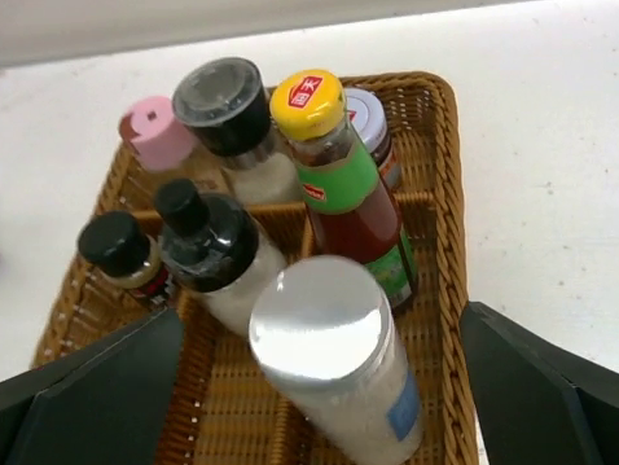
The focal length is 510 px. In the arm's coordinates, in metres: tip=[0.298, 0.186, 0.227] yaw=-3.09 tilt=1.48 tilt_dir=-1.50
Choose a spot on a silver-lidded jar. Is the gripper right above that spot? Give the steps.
Silver-lidded jar: pixel (326, 346)
Where the gripper would land: (372, 399)
Gap right in the image: about -0.011 m
Gap up in the image: about 0.014 m
Image right, in the arm's axes = (cos(yaw), sin(yaw)) = (cos(-3.09), sin(-3.09)) = (-0.999, -0.052)
Image up, in the arm's axes = (-sin(yaw), cos(yaw)) = (0.052, -0.999)
Move = gap right * image right + gap up * image up = -0.011 * (-0.999, -0.052) + 0.014 * (0.052, -0.999) = (0.012, -0.013) m
New position = tip + move = (0.298, 0.186) + (0.012, -0.013) = (0.310, 0.173) m
Length of the move = sqrt(0.012^2 + (-0.013)^2) = 0.018 m
Lined up (within 0.02 m)? 0.018 < 0.02, so yes
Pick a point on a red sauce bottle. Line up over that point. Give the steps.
Red sauce bottle: pixel (352, 207)
Where the gripper would land: (372, 399)
Gap right in the image: about -0.003 m
Gap up in the image: about 0.096 m
Image right, in the arm's axes = (cos(yaw), sin(yaw)) = (cos(-3.09), sin(-3.09)) = (-0.999, -0.052)
Image up, in the arm's axes = (-sin(yaw), cos(yaw)) = (0.052, -0.999)
Move = gap right * image right + gap up * image up = -0.003 * (-0.999, -0.052) + 0.096 * (0.052, -0.999) = (0.008, -0.096) m
New position = tip + move = (0.298, 0.186) + (0.008, -0.096) = (0.306, 0.090) m
Length of the move = sqrt(0.008^2 + (-0.096)^2) = 0.096 m
Lined up to begin with (within 0.02 m)? 0.096 >= 0.02, so no
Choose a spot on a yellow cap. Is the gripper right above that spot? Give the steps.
Yellow cap: pixel (310, 102)
Where the gripper would land: (372, 399)
Gap right in the image: about -0.007 m
Gap up in the image: about 0.105 m
Image right, in the arm's axes = (cos(yaw), sin(yaw)) = (cos(-3.09), sin(-3.09)) = (-0.999, -0.052)
Image up, in the arm's axes = (-sin(yaw), cos(yaw)) = (0.052, -0.999)
Move = gap right * image right + gap up * image up = -0.007 * (-0.999, -0.052) + 0.105 * (0.052, -0.999) = (0.012, -0.105) m
New position = tip + move = (0.298, 0.186) + (0.012, -0.105) = (0.310, 0.081) m
Length of the move = sqrt(0.012^2 + (-0.105)^2) = 0.106 m
Lined up (within 0.02 m)? 0.106 >= 0.02, so no
